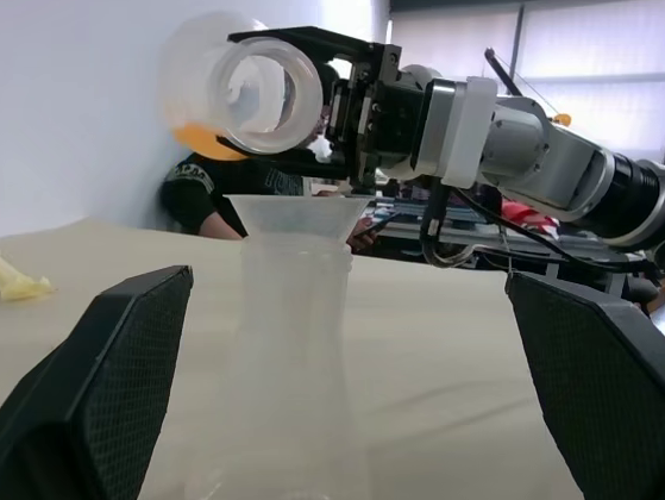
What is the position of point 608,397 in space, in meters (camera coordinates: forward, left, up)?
(0.069, -0.040, -0.022)

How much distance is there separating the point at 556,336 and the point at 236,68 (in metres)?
0.213

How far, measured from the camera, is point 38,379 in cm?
5.9

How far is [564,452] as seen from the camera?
80 mm

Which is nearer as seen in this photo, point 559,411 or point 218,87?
point 559,411

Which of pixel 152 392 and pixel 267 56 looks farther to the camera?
pixel 267 56

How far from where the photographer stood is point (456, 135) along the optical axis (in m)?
0.262

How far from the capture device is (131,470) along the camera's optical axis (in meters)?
0.068

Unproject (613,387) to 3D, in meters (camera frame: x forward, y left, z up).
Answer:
(0.068, -0.041, -0.020)

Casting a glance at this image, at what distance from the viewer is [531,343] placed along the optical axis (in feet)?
0.307

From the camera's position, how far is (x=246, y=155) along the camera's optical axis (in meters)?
0.271

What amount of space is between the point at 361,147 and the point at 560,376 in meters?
0.206

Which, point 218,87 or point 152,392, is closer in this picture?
point 152,392

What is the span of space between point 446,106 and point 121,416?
0.239 meters

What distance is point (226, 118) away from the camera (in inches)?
9.62

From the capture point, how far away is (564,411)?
79 millimetres

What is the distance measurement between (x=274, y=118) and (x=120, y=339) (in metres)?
0.218

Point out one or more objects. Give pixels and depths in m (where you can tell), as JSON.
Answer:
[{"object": "pale yellow stick", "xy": [4, 275], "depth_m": 0.480}, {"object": "clear funnel", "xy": [293, 214]}]
